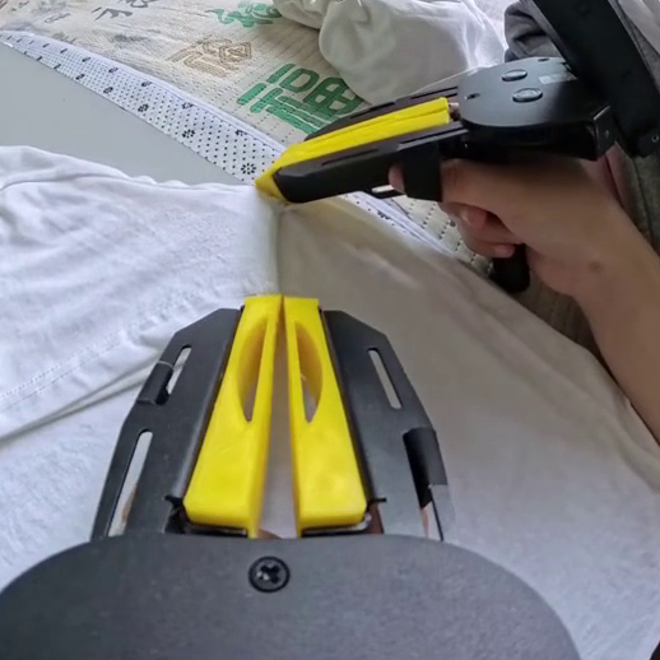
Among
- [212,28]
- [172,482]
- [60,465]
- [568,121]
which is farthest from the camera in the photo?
[212,28]

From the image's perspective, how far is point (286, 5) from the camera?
0.30m

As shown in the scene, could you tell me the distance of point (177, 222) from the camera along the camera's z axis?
0.662 feet

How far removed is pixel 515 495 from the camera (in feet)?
0.53

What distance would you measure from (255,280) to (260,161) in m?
0.10

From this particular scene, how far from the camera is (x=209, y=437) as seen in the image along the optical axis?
0.244 ft

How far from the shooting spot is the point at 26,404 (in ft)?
0.49

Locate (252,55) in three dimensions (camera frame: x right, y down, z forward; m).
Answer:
(-0.072, -0.285, 0.296)

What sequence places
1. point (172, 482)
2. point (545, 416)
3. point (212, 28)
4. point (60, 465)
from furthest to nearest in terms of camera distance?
1. point (212, 28)
2. point (545, 416)
3. point (60, 465)
4. point (172, 482)

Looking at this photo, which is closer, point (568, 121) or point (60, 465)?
point (568, 121)

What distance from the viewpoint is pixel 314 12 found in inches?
11.44

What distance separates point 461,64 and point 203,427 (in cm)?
32.8

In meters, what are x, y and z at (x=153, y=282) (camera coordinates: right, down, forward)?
(-0.100, -0.026, 0.186)

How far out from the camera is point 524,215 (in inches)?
5.32

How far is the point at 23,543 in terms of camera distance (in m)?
0.12

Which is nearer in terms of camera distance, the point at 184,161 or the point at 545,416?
the point at 545,416

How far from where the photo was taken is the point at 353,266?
0.670ft

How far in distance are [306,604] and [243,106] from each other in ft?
1.07

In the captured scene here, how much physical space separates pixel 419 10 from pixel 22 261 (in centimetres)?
37.1

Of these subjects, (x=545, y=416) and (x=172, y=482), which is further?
(x=545, y=416)

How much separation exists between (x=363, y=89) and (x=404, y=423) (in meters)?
0.31

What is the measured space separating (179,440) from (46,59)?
1.731 ft

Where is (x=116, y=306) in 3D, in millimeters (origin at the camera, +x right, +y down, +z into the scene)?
(-120, -11, 177)
